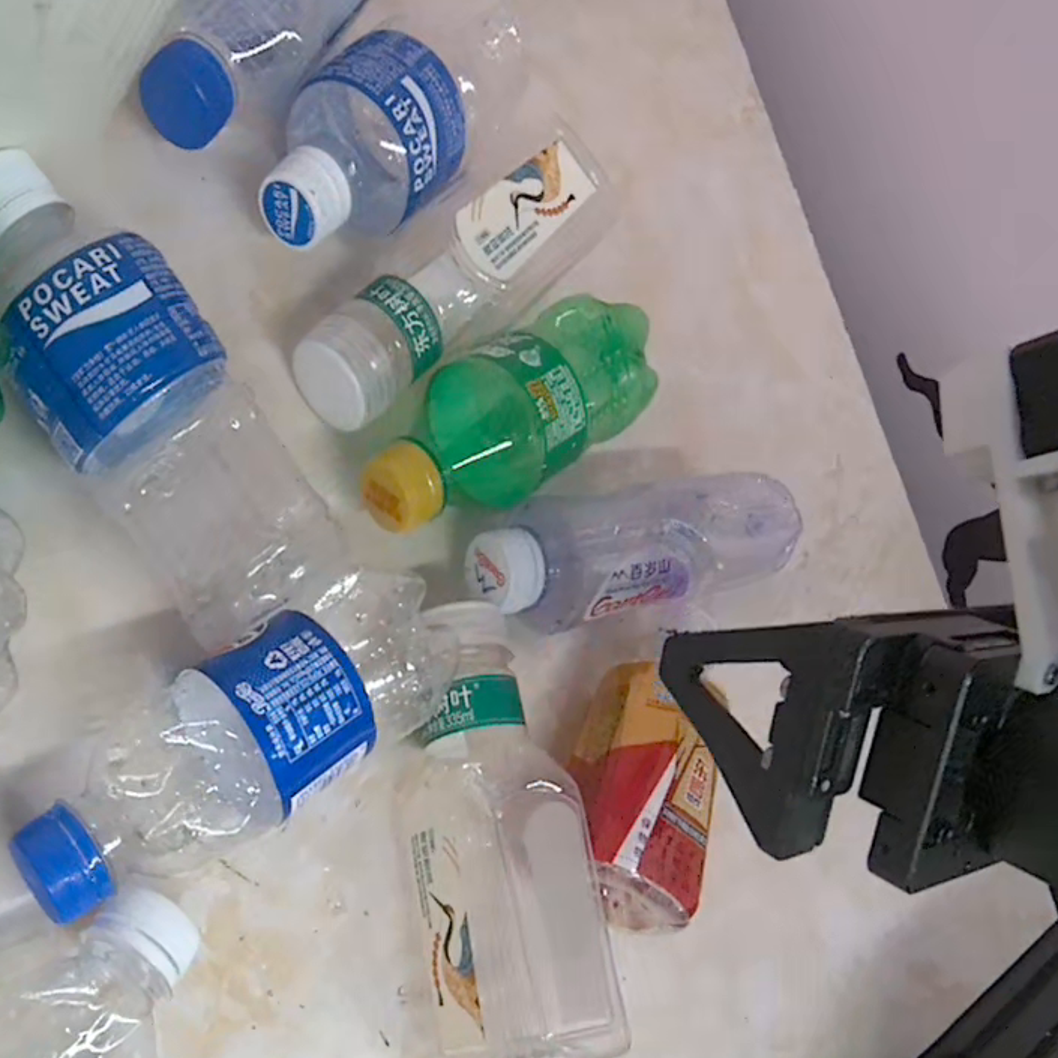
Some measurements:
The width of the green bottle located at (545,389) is 56 millimetres.
